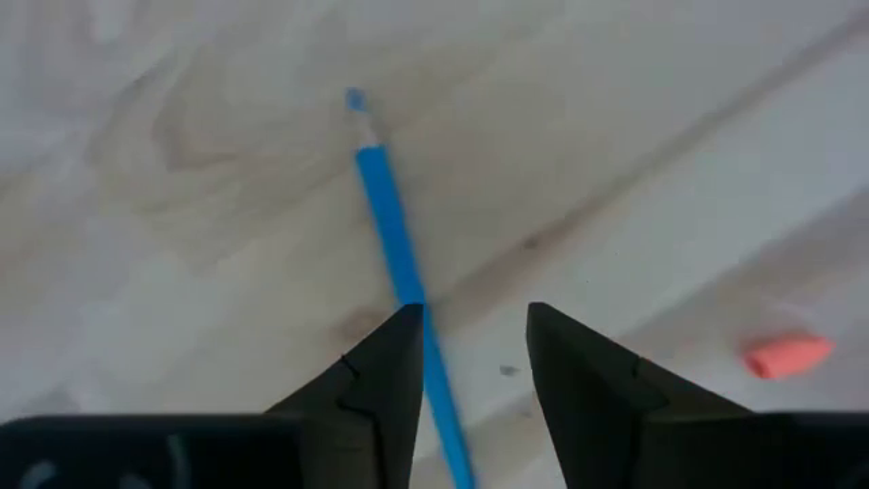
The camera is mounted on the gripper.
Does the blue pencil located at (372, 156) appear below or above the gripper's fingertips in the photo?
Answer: Above
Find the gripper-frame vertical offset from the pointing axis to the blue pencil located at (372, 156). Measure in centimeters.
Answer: 3.9 centimeters up
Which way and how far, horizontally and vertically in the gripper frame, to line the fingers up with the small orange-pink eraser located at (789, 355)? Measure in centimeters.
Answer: 10.2 centimeters to the right, 2.4 centimeters down
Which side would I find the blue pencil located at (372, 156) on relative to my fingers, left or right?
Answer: Left
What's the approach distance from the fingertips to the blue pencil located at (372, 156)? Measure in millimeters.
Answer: 21 millimeters
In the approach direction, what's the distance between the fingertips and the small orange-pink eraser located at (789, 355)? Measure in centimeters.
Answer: 2.3 centimeters
